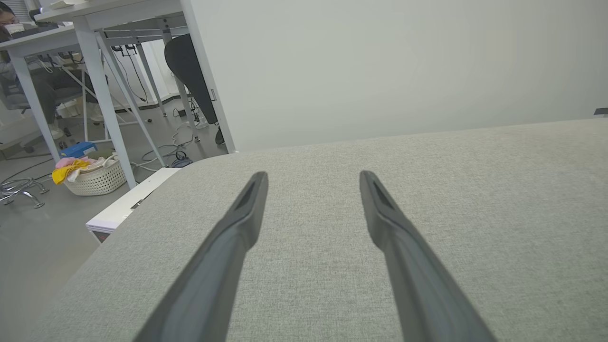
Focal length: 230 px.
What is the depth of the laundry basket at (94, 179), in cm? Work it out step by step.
Actual size ≈ 13.7 cm
Edge pixels: (90, 170), (102, 194)
Apparent size = sqrt((102 - 90)^2 + (194 - 170)^2) = 27 px
Depth = focal length * actual size / apparent size = 230 * 13.7 / 27 = 116.7 cm
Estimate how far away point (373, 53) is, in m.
0.618
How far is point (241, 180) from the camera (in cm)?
40.2
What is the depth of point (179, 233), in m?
0.314
